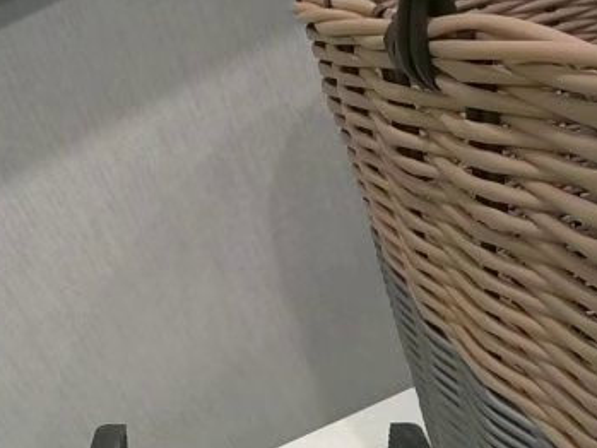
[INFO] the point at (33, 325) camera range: 47.6 cm
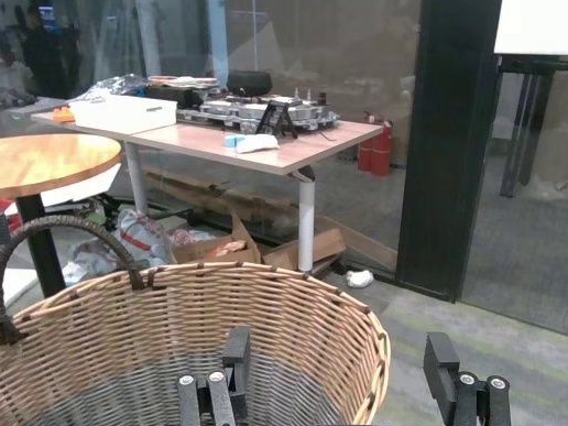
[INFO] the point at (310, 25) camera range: 182.5 cm
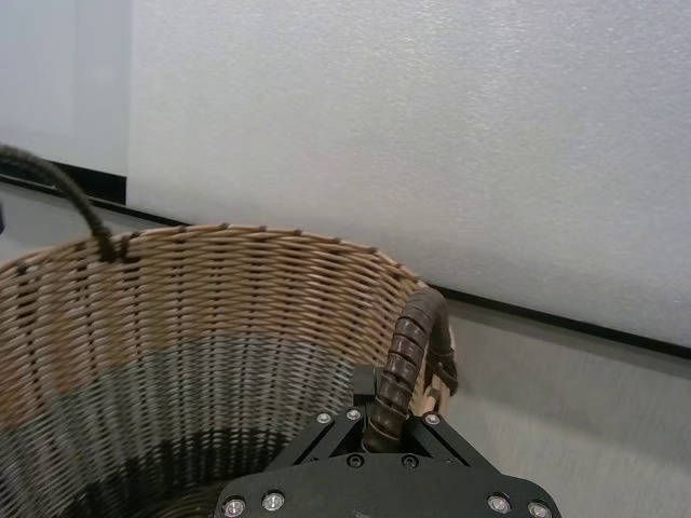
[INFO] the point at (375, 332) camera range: 40.8 cm
